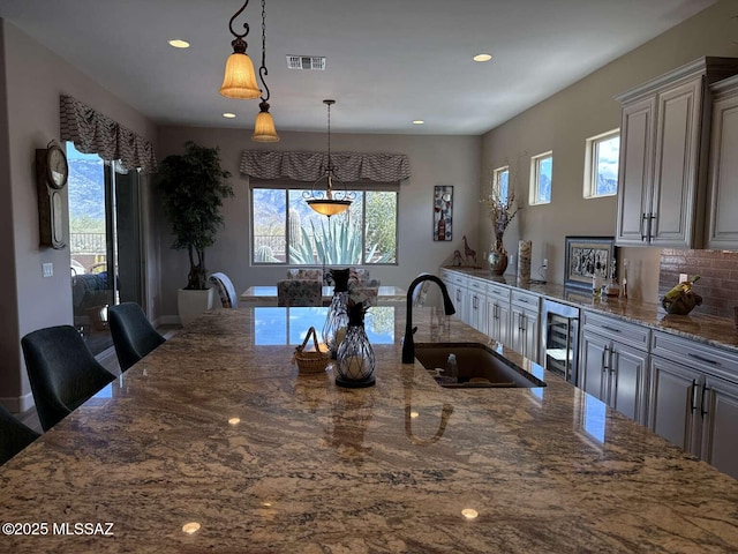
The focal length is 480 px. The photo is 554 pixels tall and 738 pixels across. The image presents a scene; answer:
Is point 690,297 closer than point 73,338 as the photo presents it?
No

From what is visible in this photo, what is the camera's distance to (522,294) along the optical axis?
4750 millimetres

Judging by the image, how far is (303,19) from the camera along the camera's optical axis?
345 cm

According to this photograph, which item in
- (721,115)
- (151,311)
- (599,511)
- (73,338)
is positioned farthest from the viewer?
(151,311)

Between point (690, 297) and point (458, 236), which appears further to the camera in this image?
point (458, 236)

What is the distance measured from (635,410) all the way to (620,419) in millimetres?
1953

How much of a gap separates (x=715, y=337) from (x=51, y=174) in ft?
15.6

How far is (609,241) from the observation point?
167 inches

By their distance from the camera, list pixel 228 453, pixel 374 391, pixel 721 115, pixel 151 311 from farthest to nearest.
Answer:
pixel 151 311 > pixel 721 115 > pixel 374 391 > pixel 228 453

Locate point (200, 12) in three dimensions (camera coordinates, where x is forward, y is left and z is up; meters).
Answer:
(3.32, 1.16, 1.81)

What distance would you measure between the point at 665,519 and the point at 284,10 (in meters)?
3.51

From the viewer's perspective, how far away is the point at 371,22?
11.5 feet

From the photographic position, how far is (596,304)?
3658 mm

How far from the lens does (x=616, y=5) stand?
318 centimetres

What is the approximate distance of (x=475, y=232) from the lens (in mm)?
7723

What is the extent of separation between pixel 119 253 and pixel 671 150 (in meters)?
5.72

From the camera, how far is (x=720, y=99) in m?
2.78

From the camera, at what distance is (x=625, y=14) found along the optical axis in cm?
332

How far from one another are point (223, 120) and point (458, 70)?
3534mm

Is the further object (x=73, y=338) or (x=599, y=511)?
(x=73, y=338)

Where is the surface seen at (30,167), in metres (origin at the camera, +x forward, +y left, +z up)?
(3.87, 2.70, 0.87)

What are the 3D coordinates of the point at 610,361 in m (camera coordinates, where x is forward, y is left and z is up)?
(3.26, -1.63, -0.57)

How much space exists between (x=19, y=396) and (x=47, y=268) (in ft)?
3.48
